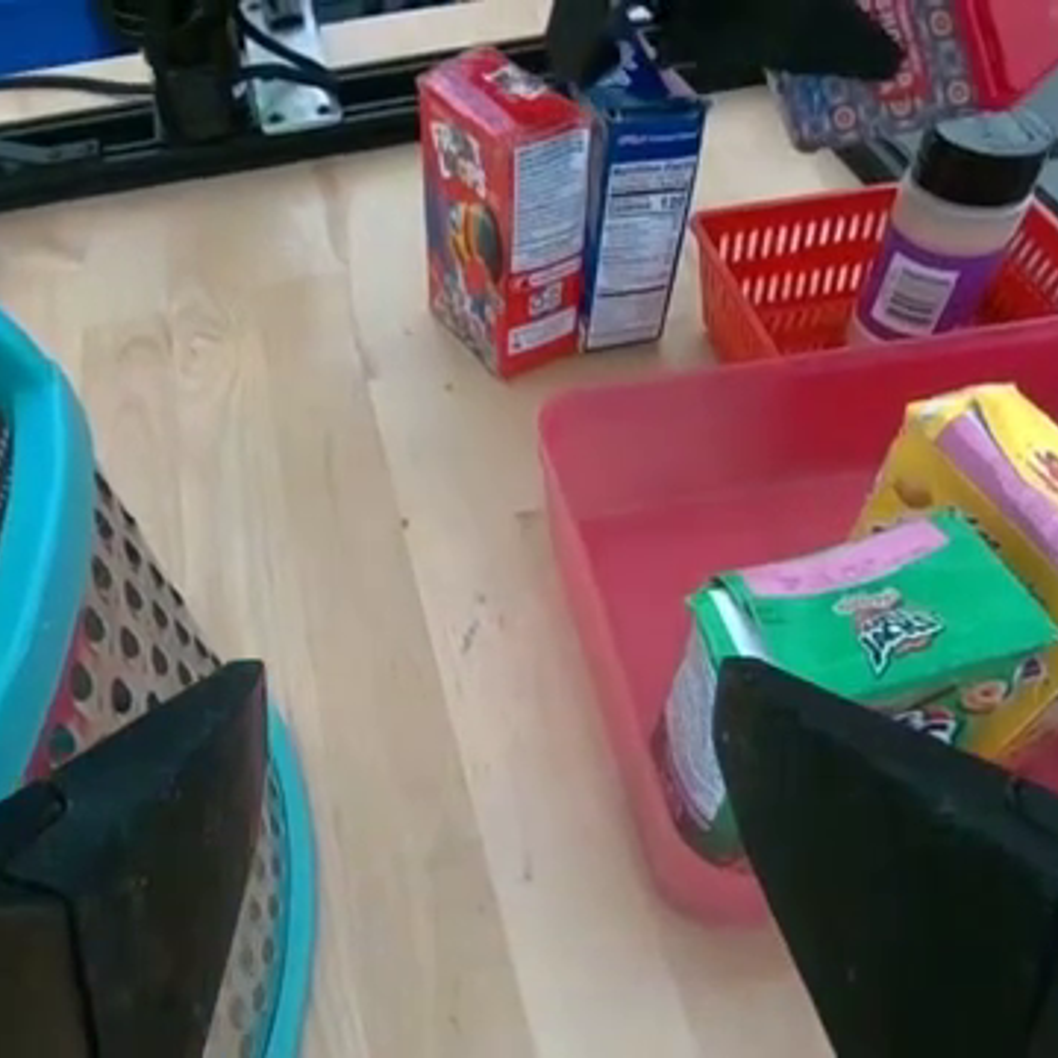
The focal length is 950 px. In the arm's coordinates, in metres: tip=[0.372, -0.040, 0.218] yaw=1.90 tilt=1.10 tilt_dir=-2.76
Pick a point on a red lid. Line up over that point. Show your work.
Red lid: pixel (1021, 60)
Going straight down, the gripper lands: below the picture
Error right in the picture: about 0.187 m
Error up in the picture: about 0.256 m
Picture right, in the arm's axes = (cos(yaw), sin(yaw)) = (cos(1.90), sin(1.90)) = (-0.323, 0.946)
Picture up, in the arm's axes = (-sin(yaw), cos(yaw)) = (-0.946, -0.323)
Move = error right * picture right + error up * picture up = 0.187 * (-0.323, 0.946) + 0.256 * (-0.946, -0.323) = (-0.303, 0.094) m
Target = tip + move = (0.372, -0.040) + (-0.303, 0.094) = (0.069, 0.054) m
Distance to move = sqrt((-0.303)^2 + 0.094^2) = 0.317 m
Lined up already (within 0.02 m)? 0.317 >= 0.02, so no
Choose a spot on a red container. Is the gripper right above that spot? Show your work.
Red container: pixel (706, 465)
Going straight down, the gripper lands: below the picture
Error right in the picture: about 0.096 m
Error up in the picture: about 0.217 m
Picture right, in the arm's axes = (cos(yaw), sin(yaw)) = (cos(1.90), sin(1.90)) = (-0.323, 0.946)
Picture up, in the arm's axes = (-sin(yaw), cos(yaw)) = (-0.946, -0.323)
Move = error right * picture right + error up * picture up = 0.096 * (-0.323, 0.946) + 0.217 * (-0.946, -0.323) = (-0.236, 0.021) m
Target = tip + move = (0.372, -0.040) + (-0.236, 0.021) = (0.136, -0.019) m
Distance to move = sqrt((-0.236)^2 + 0.021^2) = 0.237 m
Lined up (within 0.02 m)? 0.237 >= 0.02, so no
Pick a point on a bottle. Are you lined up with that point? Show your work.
Bottle: pixel (962, 201)
Going straight down, the gripper lands: below the picture
Error right in the picture: about 0.200 m
Error up in the picture: about 0.283 m
Picture right, in the arm's axes = (cos(yaw), sin(yaw)) = (cos(1.90), sin(1.90)) = (-0.323, 0.946)
Picture up, in the arm's axes = (-sin(yaw), cos(yaw)) = (-0.946, -0.323)
Move = error right * picture right + error up * picture up = 0.200 * (-0.323, 0.946) + 0.283 * (-0.946, -0.323) = (-0.332, 0.098) m
Target = tip + move = (0.372, -0.040) + (-0.332, 0.098) = (0.040, 0.058) m
Distance to move = sqrt((-0.332)^2 + 0.098^2) = 0.346 m
Lined up (within 0.02 m)? 0.346 >= 0.02, so no
